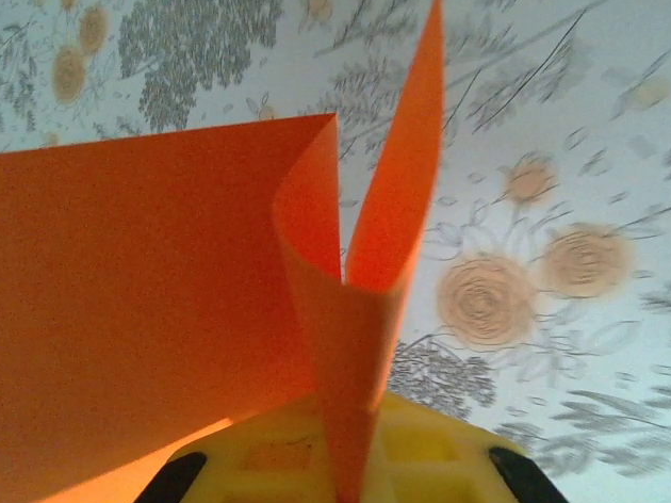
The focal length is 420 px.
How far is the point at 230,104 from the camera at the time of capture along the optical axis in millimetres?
237

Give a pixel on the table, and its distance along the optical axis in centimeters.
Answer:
[549, 125], 16.3 centimeters

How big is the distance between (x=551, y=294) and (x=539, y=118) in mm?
71

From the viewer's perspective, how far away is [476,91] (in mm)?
174

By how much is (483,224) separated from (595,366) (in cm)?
7.2

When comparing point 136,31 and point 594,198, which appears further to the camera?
point 136,31

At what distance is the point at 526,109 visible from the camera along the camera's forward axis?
0.166 meters

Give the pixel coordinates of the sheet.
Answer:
[156, 296]

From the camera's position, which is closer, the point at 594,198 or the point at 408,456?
the point at 408,456

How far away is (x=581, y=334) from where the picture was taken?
6.48 inches

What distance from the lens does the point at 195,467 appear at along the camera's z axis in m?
0.061

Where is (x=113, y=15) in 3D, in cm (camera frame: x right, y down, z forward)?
(-14.8, -15.7, 27.6)

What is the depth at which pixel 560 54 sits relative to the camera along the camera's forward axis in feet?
0.521

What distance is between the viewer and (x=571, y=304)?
0.542 feet

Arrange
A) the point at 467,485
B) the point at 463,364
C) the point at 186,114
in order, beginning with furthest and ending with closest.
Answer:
the point at 186,114, the point at 463,364, the point at 467,485

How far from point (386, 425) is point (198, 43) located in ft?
0.810

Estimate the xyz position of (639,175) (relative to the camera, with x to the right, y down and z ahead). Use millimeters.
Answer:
(112, -28, 151)

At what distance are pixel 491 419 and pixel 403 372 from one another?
0.145 ft

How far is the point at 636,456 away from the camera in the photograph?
160mm
